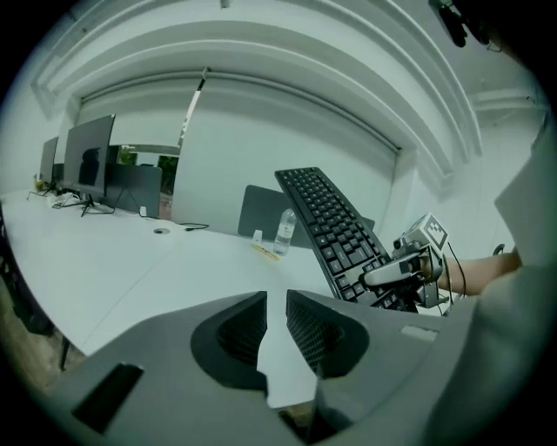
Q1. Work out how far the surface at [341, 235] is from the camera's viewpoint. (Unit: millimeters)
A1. Its depth is about 223 millimetres.

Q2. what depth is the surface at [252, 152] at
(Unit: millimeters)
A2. Looks like 781 millimetres.

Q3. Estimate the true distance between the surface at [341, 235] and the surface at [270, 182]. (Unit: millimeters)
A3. I get 711 millimetres.

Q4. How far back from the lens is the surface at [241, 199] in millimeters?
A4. That's 839 millimetres.

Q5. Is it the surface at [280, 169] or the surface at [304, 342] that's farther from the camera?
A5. I'd go with the surface at [280, 169].

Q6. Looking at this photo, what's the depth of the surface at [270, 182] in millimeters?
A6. That's 847 millimetres.

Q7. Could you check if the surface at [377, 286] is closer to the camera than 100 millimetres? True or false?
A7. false

